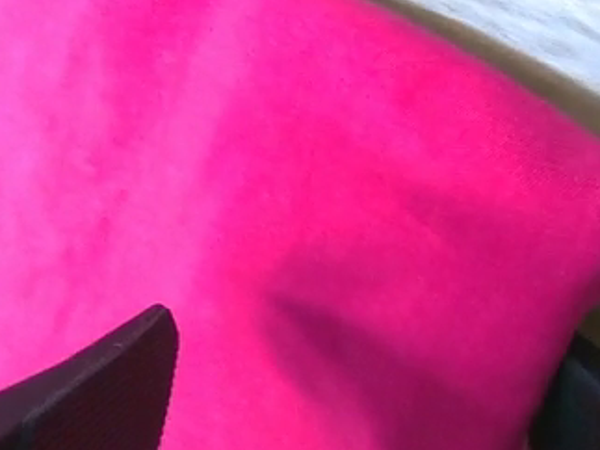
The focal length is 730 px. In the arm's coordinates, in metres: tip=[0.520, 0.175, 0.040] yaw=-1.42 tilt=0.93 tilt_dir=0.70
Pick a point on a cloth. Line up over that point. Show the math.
Cloth: at (125, 112)
Going straight down, the gripper lands at: (355, 314)
Offset right in the image: about -0.072 m
Offset up in the image: about 0.044 m
Image right, in the arm's axes = (cos(yaw), sin(yaw)) = (cos(-1.42), sin(-1.42)) = (0.150, -0.989)
Image up, in the arm's axes = (-sin(yaw), cos(yaw)) = (0.989, 0.150)
Move = offset right * image right + offset up * image up = -0.072 * (0.150, -0.989) + 0.044 * (0.989, 0.150) = (0.033, 0.078) m
New position = tip + move = (0.520, 0.175) + (0.033, 0.078) = (0.553, 0.253) m
Length of the move = sqrt(0.033^2 + 0.078^2) = 0.085 m
Already lined up (within 0.02 m)? 0.085 >= 0.02, so no
